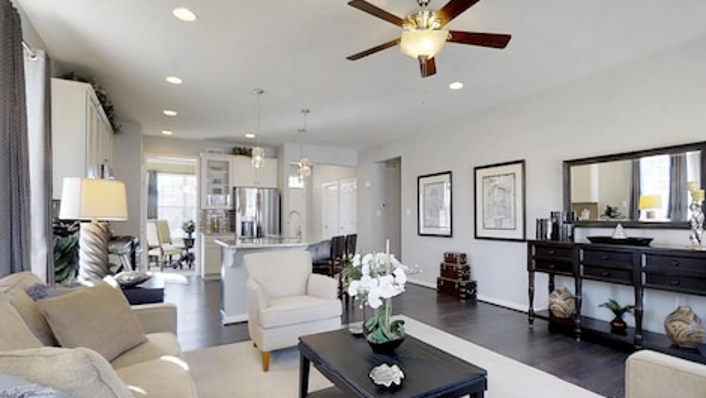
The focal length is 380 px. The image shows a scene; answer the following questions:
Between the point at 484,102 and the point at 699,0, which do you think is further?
the point at 484,102

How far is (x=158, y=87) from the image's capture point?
4.59 metres

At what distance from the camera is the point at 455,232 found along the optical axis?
5.76 metres

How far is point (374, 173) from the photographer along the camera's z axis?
7910 mm

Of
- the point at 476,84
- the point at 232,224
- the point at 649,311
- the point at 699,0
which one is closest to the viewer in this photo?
the point at 699,0

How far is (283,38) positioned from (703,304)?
4237 millimetres

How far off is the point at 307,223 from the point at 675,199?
6.75 metres

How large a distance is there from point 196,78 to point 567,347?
459 centimetres

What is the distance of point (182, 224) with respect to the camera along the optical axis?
32.9ft

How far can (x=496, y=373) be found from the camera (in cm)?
275

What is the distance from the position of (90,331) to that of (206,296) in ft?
13.0

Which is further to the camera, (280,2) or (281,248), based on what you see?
(281,248)

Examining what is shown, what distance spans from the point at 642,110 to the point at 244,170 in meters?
6.60

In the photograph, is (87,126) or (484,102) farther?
(484,102)

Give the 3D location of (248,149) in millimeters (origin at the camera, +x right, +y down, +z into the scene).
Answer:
(-2139, -1014, 8010)

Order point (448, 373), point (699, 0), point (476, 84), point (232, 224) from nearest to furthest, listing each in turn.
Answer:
point (448, 373), point (699, 0), point (476, 84), point (232, 224)

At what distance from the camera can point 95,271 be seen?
11.1 ft

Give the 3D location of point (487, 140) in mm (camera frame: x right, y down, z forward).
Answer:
(1888, -812, 5196)

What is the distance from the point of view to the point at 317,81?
13.8ft

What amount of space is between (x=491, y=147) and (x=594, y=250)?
6.85 feet

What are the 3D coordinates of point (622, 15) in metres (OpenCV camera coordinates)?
(2.01, -1.36, 2.75)

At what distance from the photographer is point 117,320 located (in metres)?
2.07

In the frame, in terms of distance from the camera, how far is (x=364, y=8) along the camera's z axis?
85.9 inches
